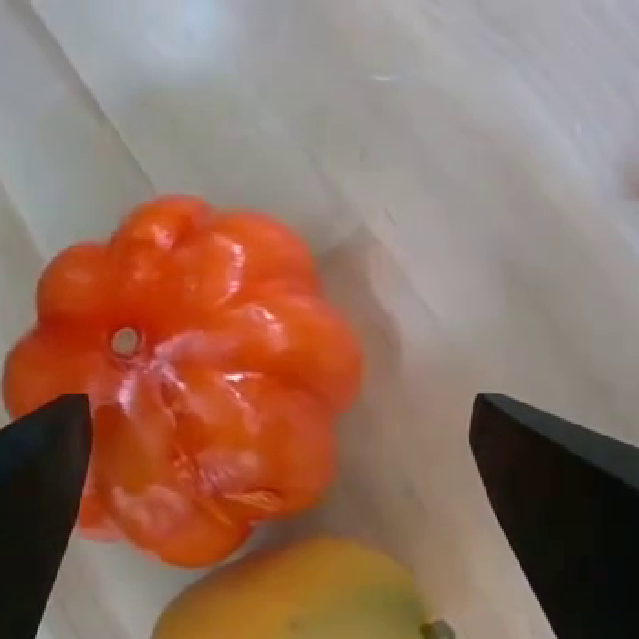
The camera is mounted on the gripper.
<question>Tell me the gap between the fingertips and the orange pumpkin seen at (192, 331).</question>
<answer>About 0.027 m.</answer>
